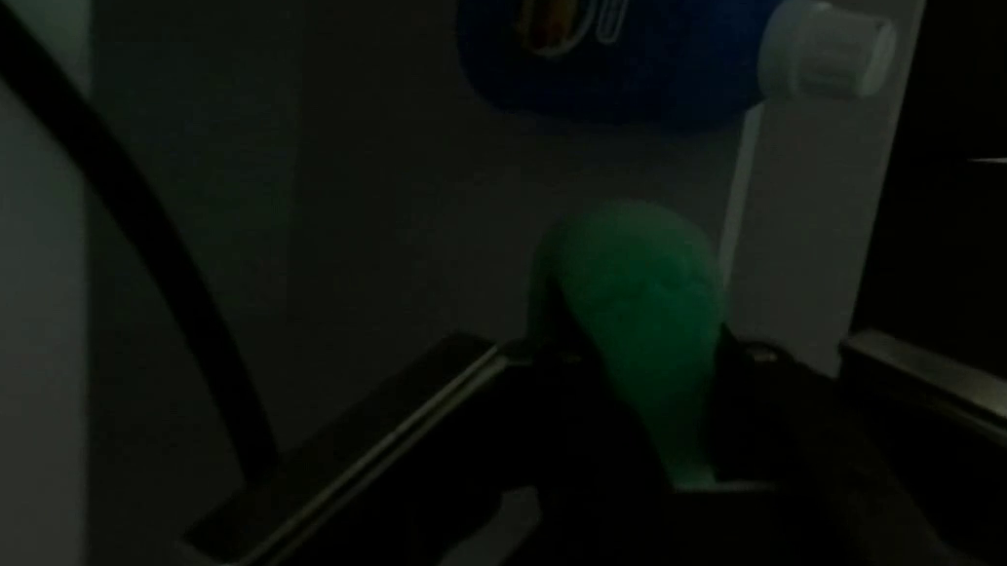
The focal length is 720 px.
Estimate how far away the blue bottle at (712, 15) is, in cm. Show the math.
Real size ≈ 11.9 cm
Opposite edges: (457, 15), (862, 15)
Size in the image = 862 − 457 = 405 px
Depth = focal length × real size ÷ size in the image = 720 × 11.9 ÷ 405 = 21.2 cm
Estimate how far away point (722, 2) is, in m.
0.187
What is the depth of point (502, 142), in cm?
27.5
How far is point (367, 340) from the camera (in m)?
0.345
